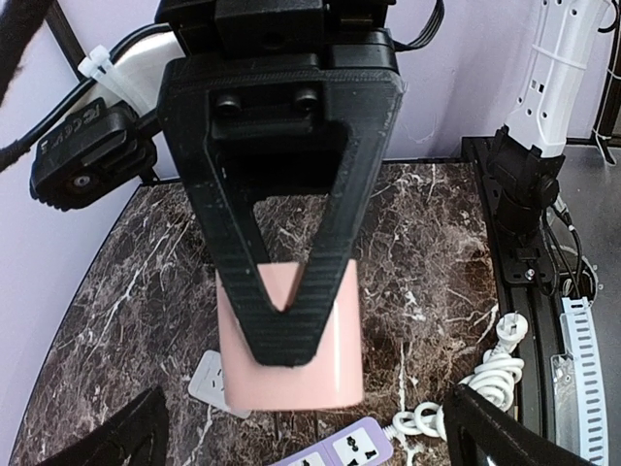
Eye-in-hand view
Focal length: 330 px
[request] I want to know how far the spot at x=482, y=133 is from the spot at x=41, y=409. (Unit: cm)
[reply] Roughly 92.5 centimetres.
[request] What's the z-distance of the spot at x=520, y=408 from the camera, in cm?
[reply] Roughly 26.3 centimetres.
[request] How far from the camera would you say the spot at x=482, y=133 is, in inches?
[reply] Roughly 21.2 inches.
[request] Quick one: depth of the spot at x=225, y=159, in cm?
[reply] Roughly 8.9 centimetres.
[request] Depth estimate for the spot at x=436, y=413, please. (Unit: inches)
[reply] Roughly 11.3 inches.
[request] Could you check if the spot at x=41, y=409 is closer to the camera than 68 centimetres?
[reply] Yes.
